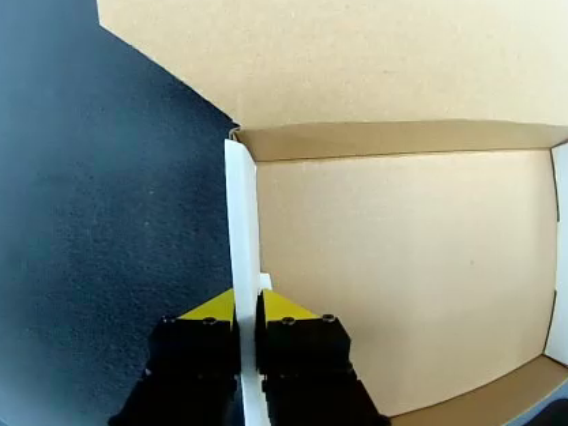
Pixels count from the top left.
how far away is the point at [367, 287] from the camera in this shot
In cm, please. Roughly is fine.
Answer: Around 12 cm.
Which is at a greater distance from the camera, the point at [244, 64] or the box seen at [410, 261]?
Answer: The box seen at [410, 261], it's more distant.
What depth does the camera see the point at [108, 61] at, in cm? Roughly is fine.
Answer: Close to 12 cm.
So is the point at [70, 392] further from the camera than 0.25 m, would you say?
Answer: no
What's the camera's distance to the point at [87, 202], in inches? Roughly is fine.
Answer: 5 in, roughly.
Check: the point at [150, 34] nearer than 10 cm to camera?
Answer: yes
